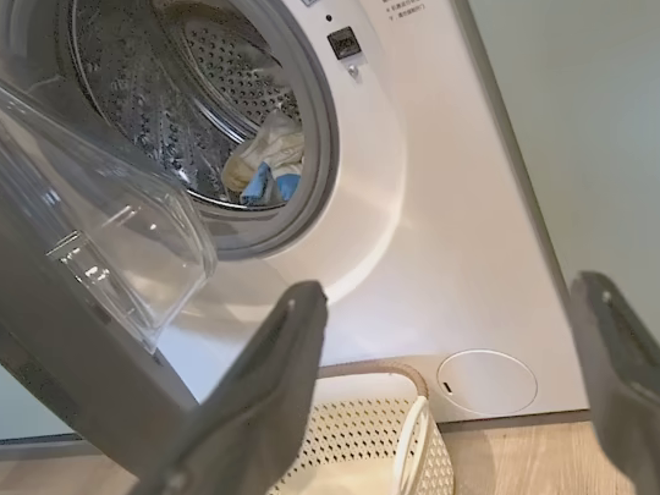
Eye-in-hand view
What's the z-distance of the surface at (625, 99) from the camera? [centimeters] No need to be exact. 41 cm
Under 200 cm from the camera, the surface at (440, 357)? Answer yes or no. Yes
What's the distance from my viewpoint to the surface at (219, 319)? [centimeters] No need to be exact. 73 cm
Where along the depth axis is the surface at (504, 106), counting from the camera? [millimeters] 449 mm
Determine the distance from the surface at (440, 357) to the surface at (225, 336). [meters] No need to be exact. 0.26 m
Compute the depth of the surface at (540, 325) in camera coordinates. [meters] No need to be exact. 0.57 m
